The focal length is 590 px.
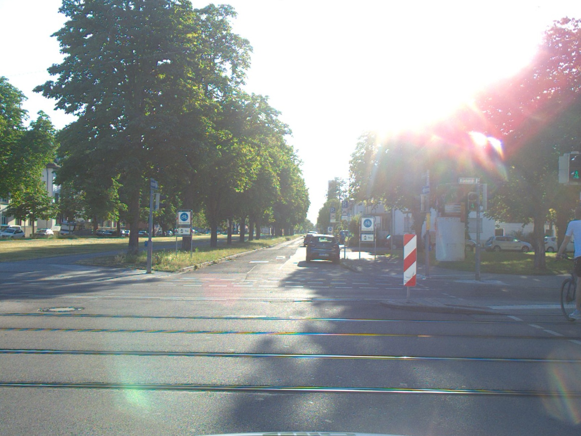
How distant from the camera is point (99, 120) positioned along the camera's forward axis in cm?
2434

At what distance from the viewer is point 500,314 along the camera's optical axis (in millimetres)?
10781

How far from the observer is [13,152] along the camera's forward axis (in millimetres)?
55737

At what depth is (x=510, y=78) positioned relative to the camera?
2183 centimetres

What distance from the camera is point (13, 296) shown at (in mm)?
12809

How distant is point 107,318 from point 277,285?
288 inches

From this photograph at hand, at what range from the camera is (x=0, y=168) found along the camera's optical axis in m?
56.0

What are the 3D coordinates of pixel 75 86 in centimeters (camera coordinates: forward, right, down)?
(2538, -937, -546)

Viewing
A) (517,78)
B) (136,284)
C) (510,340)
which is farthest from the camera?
(517,78)

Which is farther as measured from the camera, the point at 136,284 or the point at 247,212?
the point at 247,212

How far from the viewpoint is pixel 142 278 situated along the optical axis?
747 inches

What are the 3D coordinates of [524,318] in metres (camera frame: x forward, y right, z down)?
(10.46, 4.13, 1.69)

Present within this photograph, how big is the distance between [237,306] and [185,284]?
5.90 metres

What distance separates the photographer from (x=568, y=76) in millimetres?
21452

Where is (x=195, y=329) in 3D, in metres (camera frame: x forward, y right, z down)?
(8.74, -1.42, 1.59)

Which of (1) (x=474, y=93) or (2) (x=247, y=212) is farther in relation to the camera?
(2) (x=247, y=212)

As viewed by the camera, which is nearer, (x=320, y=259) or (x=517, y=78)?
(x=517, y=78)

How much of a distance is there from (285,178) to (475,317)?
58829 mm

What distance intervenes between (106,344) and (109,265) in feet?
55.5

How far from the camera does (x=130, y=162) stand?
2386cm

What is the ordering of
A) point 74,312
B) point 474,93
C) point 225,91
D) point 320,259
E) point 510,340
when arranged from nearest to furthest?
point 510,340, point 74,312, point 474,93, point 320,259, point 225,91

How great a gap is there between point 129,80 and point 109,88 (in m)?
2.69

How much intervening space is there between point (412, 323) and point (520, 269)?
15.2 metres
